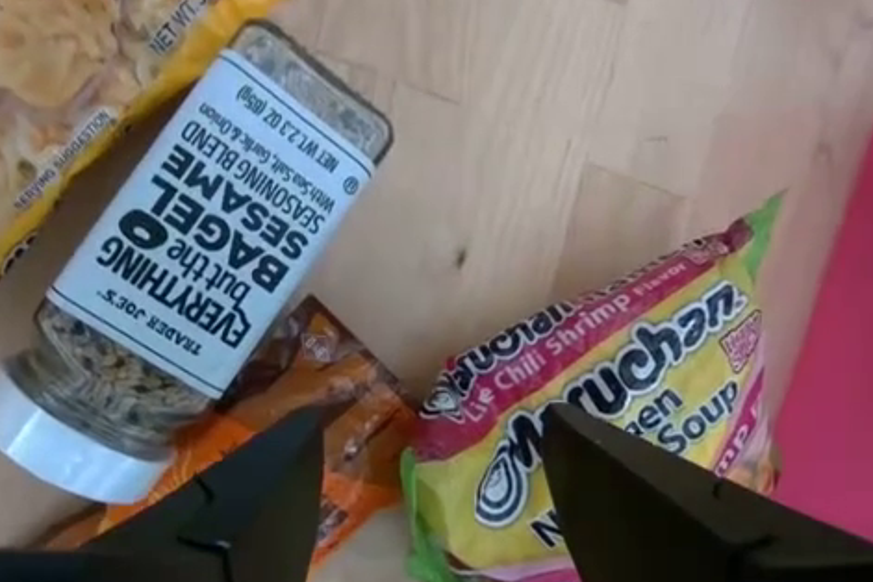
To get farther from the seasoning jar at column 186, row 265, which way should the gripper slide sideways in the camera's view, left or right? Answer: right
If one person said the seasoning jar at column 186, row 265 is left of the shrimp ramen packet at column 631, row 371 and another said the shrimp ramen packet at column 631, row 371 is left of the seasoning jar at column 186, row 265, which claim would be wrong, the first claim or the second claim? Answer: the second claim
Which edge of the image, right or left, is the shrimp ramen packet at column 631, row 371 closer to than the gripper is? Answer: right
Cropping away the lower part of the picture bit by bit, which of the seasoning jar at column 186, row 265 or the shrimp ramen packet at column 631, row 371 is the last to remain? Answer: the seasoning jar
